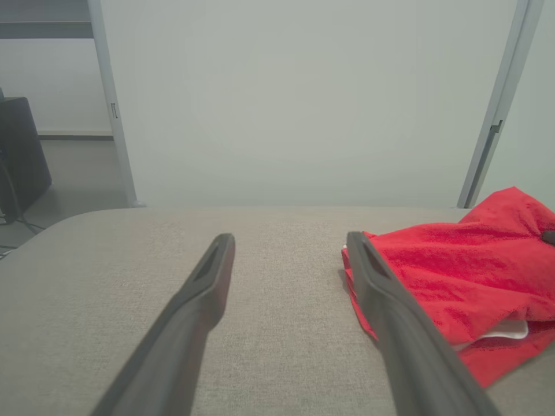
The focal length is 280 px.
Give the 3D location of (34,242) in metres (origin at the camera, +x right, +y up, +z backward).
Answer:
(-0.353, -0.050, -0.422)

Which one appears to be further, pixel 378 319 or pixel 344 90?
pixel 344 90

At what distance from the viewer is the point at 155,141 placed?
0.76 metres

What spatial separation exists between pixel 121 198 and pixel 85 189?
0.27 metres

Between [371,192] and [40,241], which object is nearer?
[40,241]

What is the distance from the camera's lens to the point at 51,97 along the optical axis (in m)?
2.67

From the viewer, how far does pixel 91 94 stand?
104.93 inches

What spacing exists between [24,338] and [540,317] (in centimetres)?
45.1

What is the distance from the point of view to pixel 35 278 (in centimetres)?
32.7

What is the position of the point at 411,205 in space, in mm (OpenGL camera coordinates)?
(414, 6, -851)

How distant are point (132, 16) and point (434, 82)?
72.8cm

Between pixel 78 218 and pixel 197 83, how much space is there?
1.338 feet

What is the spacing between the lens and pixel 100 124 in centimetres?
275.8

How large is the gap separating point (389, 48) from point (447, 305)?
0.66 m

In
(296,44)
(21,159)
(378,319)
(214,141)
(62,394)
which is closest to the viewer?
(378,319)

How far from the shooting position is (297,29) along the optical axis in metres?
0.66

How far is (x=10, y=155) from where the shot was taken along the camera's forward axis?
1262mm

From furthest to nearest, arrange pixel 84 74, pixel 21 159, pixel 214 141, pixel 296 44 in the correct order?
pixel 84 74 > pixel 21 159 > pixel 214 141 > pixel 296 44

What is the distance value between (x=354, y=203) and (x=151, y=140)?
1.928 feet

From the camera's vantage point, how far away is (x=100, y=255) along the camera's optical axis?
36.2 cm

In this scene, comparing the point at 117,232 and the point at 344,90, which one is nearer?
the point at 117,232

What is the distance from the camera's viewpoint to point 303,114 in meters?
0.74

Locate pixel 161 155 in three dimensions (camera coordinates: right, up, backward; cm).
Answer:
(-30.8, 14.0, -78.0)
